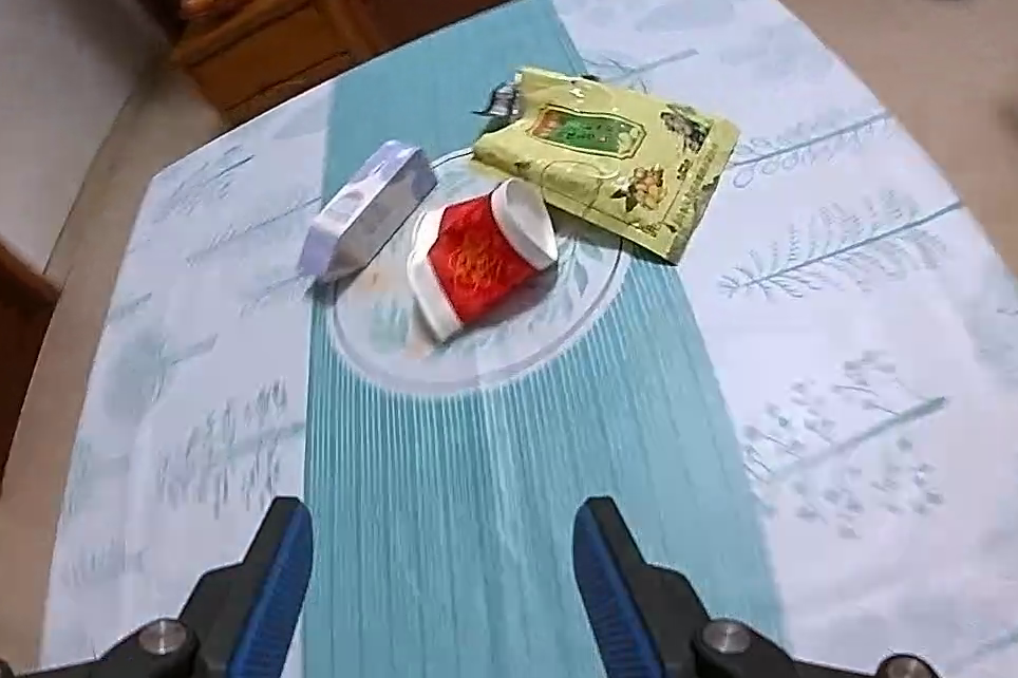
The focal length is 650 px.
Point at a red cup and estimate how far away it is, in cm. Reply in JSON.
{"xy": [483, 261], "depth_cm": 35.0}
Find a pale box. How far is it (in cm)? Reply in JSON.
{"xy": [372, 219], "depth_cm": 41.7}
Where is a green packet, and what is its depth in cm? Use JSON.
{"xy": [609, 155], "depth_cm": 35.3}
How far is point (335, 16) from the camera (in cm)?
148.6
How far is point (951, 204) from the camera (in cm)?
26.9
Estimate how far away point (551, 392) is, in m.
0.320
